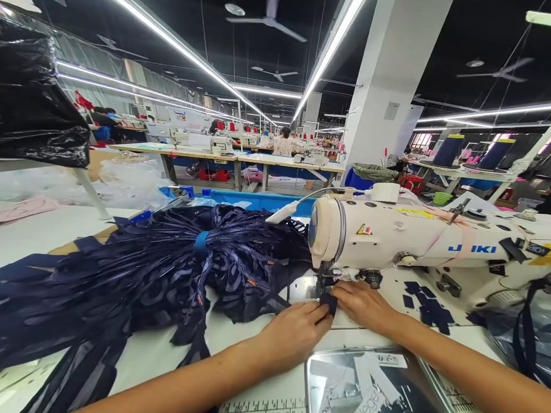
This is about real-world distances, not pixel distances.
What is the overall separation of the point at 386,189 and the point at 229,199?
753mm

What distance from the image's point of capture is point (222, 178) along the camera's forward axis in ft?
12.064

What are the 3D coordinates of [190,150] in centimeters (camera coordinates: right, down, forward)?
(-84.4, -76.9, 211.2)

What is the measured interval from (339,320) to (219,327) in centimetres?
18.8

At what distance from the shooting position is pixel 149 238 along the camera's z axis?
14.42 inches

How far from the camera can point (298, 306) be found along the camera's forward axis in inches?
11.02

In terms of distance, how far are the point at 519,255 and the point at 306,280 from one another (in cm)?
34.2

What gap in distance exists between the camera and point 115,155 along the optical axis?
929 mm

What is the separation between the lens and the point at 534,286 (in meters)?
0.220

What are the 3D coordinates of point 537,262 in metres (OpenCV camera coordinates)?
(0.372, 0.107, 0.195)

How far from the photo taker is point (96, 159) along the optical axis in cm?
88.8

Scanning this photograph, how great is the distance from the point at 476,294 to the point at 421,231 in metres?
0.234

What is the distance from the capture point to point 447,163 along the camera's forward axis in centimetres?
44.6

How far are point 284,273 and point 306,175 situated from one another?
6.769ft

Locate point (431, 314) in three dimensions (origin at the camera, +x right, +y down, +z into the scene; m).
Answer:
(0.284, 0.264, 0.289)

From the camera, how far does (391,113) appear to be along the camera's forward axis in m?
2.141

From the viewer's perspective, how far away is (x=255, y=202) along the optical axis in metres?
0.897
